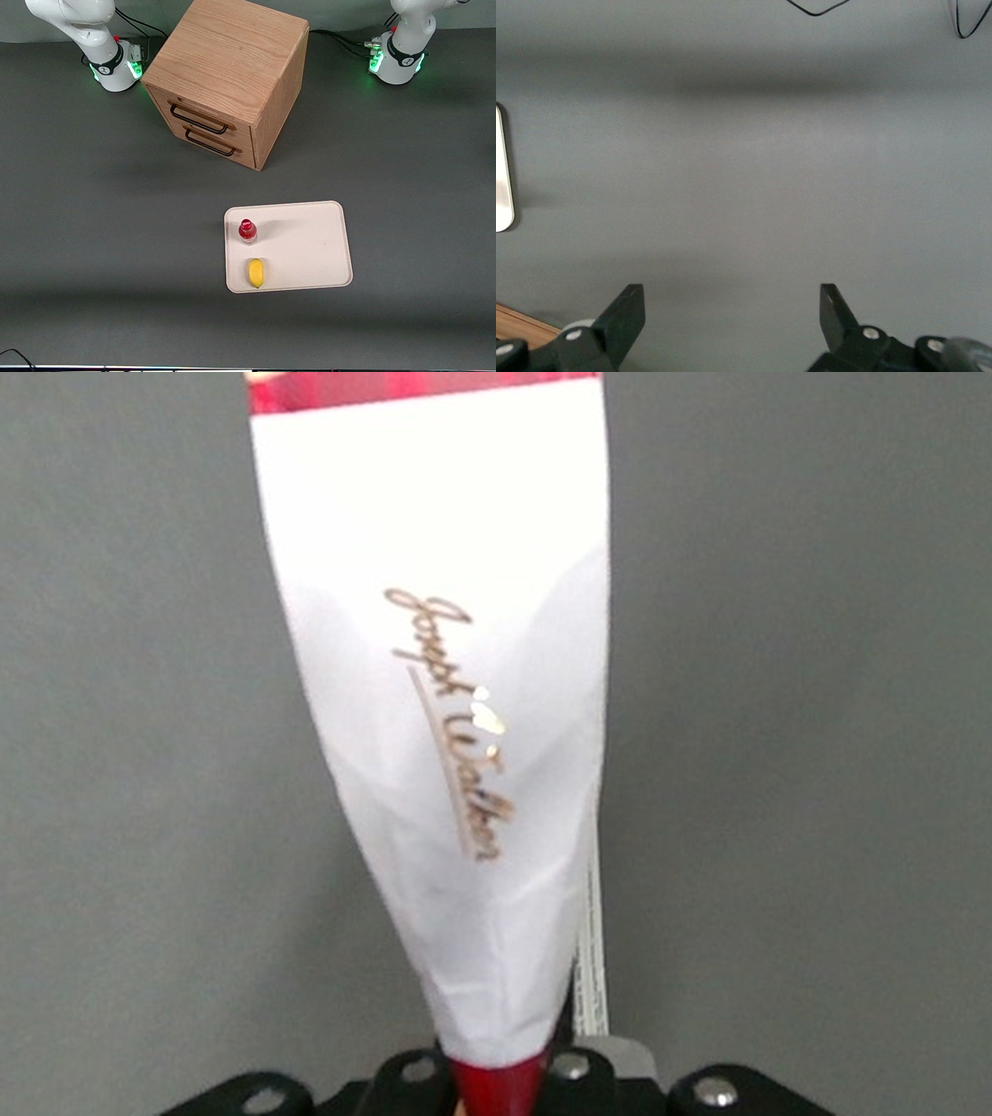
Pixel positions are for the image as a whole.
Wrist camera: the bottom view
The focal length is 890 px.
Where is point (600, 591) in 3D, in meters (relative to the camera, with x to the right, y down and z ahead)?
(0.013, -0.019, 0.108)

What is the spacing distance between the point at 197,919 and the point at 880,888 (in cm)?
26.5

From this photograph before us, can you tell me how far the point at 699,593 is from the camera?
0.325 metres

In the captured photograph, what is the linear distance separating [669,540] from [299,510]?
239 millimetres

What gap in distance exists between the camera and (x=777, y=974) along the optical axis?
0.356 metres

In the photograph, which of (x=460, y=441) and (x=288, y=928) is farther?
(x=288, y=928)

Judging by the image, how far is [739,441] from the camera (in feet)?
1.049

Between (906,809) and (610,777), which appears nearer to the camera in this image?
(610,777)

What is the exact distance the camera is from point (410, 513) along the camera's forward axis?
9.9 centimetres

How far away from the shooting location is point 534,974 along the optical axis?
116 mm

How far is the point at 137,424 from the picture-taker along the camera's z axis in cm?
27.2

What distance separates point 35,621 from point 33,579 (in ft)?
0.040

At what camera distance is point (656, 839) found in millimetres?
334

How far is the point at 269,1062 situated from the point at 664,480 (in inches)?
9.58

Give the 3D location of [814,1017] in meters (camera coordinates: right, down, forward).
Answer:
(0.132, 0.114, 0.364)

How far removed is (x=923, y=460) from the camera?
340mm

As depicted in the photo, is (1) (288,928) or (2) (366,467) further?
(1) (288,928)
